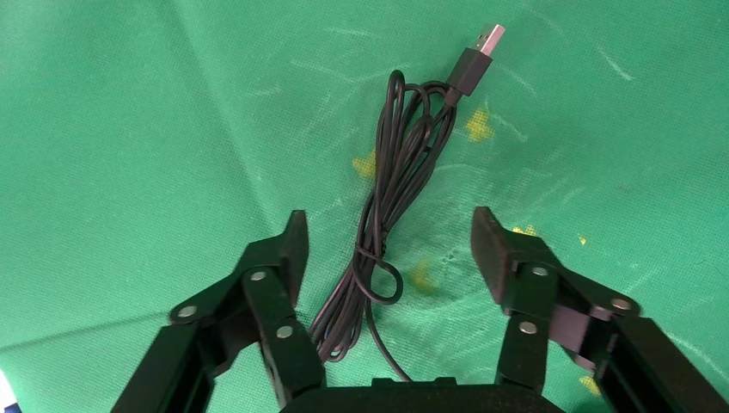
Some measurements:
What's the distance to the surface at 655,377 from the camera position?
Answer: 77 mm.
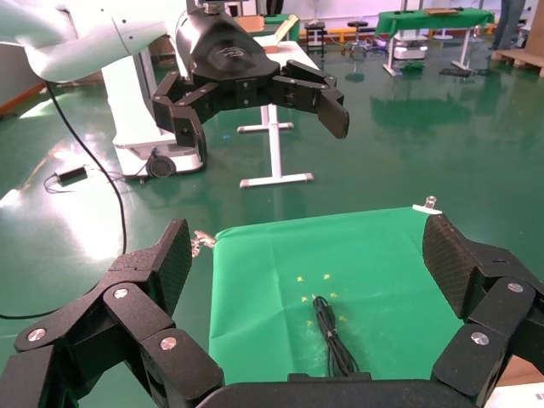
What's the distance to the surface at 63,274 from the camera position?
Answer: 1537 mm.
